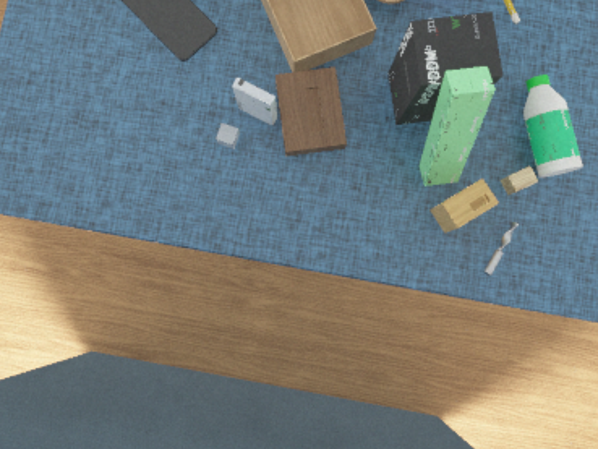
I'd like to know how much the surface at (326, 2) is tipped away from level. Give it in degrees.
0
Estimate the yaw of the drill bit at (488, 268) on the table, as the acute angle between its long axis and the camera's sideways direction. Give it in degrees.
59
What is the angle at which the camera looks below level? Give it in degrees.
84
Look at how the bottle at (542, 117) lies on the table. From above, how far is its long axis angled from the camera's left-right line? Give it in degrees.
79
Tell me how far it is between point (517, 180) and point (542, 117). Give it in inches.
4
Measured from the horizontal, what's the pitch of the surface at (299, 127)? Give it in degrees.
0
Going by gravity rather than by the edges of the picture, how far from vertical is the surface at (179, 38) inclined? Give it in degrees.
90
